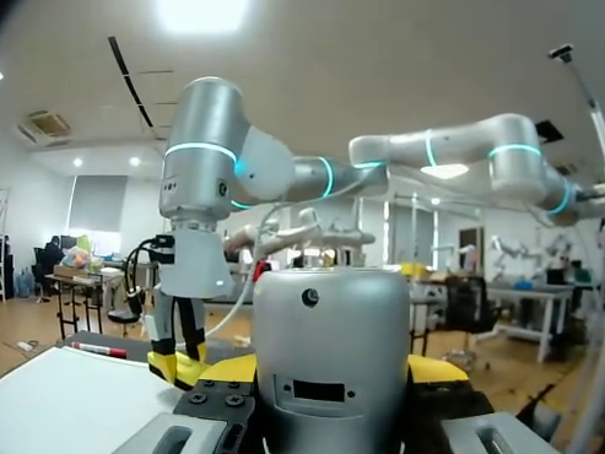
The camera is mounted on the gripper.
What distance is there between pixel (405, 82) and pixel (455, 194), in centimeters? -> 344.8 centimeters
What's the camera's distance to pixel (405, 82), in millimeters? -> 2046 millimeters
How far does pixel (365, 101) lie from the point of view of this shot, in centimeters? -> 247.3 centimeters
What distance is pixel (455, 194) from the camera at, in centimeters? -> 462.9 centimeters
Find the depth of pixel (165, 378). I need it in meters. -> 0.278 meters
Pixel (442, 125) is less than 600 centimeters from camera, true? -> yes
